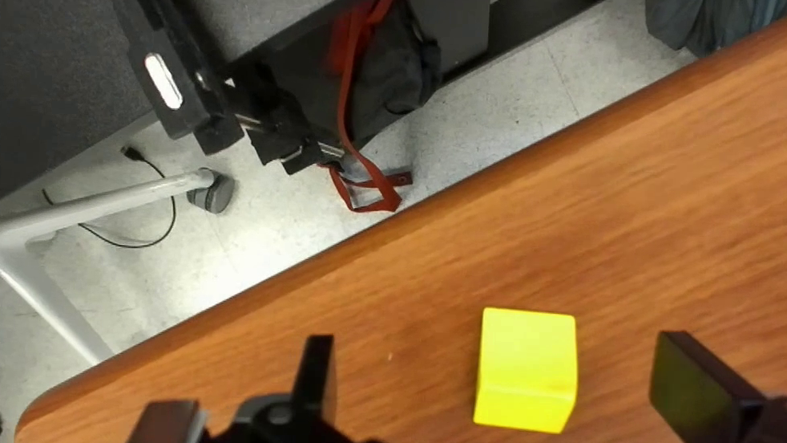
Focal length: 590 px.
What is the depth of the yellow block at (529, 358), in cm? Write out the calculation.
True size: about 3.9 cm
Endpoints: (523, 429), (533, 312)
Apparent size = sqrt((533 - 523)^2 + (429 - 312)^2) = 117 px
Depth = focal length * true size / apparent size = 590 * 3.9 / 117 = 19.7 cm
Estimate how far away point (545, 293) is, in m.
0.191
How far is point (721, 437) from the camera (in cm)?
13.0
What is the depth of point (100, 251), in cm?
102.2
